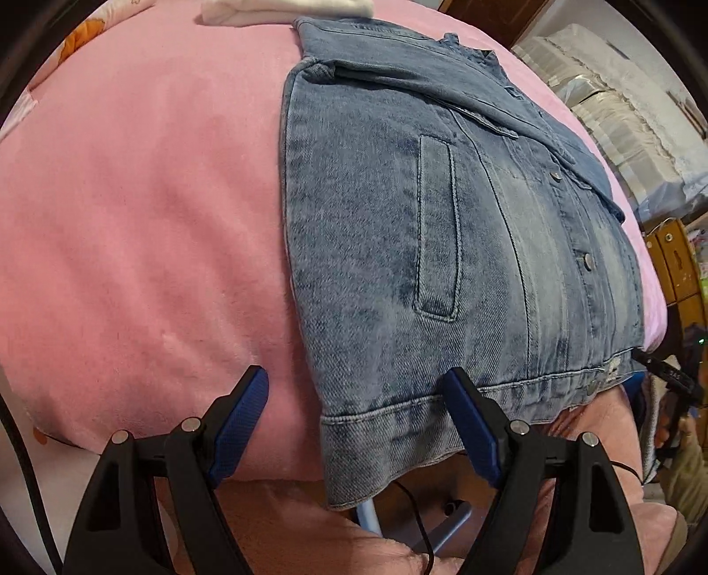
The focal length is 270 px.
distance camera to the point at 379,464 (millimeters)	108
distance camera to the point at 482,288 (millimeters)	148
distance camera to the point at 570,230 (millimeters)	215
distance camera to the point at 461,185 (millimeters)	170
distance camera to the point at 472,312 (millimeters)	141
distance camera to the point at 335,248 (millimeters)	128
